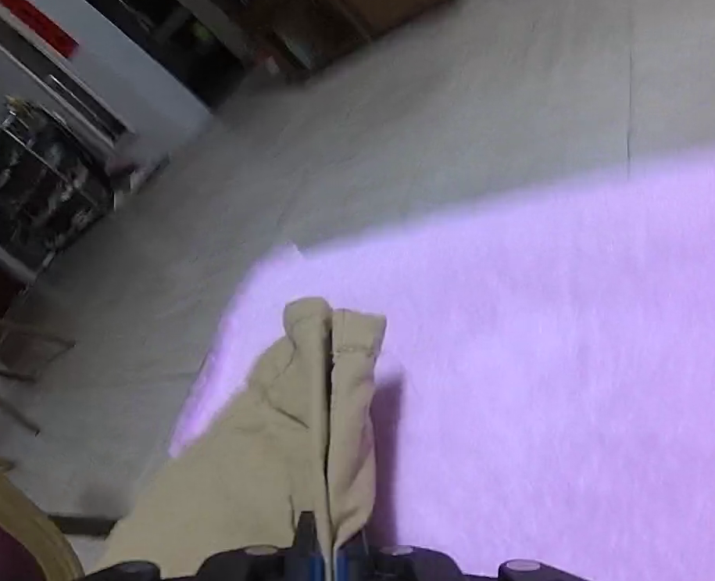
I need to know if point (259, 234) is closer than 0.72 metres to the camera.
no

dist point (449, 74) to point (580, 476)?
approx. 1.38 metres

How far back from point (449, 74) is point (174, 252) along the optical axis?
approx. 0.65 metres

Compute the depth of point (105, 27) in camera coordinates.
approx. 3.04 metres

Range to point (696, 569)?
approx. 0.11 metres

Say which is more distant from the camera: point (535, 240) or point (580, 476).
point (535, 240)

